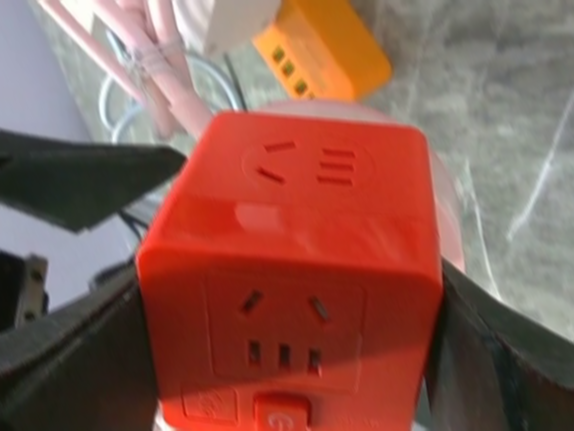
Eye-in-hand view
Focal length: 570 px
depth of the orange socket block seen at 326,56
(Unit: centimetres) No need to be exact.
About 28 cm.
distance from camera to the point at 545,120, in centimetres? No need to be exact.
Roughly 24 cm.
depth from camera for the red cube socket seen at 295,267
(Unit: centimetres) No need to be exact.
Roughly 10 cm.
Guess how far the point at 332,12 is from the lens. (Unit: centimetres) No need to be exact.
Depth: 29 cm.
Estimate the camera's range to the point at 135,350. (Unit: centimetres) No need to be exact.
Close to 12 cm.
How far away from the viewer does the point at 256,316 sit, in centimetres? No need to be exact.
The camera is 11 cm from the point at 256,316.
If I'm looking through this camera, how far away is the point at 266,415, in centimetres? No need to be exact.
Looks like 13 cm.
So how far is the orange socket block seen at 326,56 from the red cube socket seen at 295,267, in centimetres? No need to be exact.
I'd say 20 cm.
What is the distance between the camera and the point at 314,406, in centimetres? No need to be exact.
Roughly 13 cm.
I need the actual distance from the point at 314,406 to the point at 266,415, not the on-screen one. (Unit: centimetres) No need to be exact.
Looks like 1 cm.
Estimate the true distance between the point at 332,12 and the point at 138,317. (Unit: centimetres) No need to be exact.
I'd say 21 cm.
